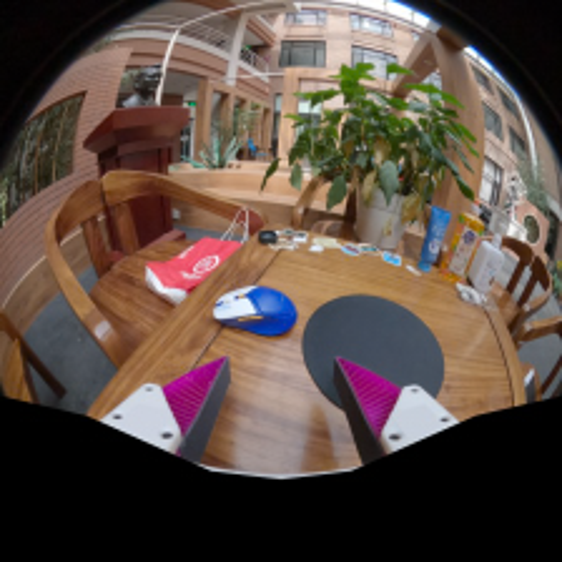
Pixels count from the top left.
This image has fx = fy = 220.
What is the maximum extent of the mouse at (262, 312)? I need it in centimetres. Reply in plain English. Based on the photo, the length of the mouse at (262, 312) is estimated at 10.2 centimetres.
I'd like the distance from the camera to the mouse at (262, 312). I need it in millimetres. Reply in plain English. Relative to the camera, the mouse at (262, 312) sits at a depth of 260 millimetres.
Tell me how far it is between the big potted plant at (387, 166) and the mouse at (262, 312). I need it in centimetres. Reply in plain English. The real-world distance between the big potted plant at (387, 166) and the mouse at (262, 312) is approximately 66.1 centimetres.
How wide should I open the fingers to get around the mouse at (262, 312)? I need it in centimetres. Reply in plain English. A gripper closing on the mouse at (262, 312) needs an opening of about 5.4 centimetres.
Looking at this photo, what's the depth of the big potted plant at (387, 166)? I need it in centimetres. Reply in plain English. Measured from the camera, the big potted plant at (387, 166) is 60.2 centimetres away.
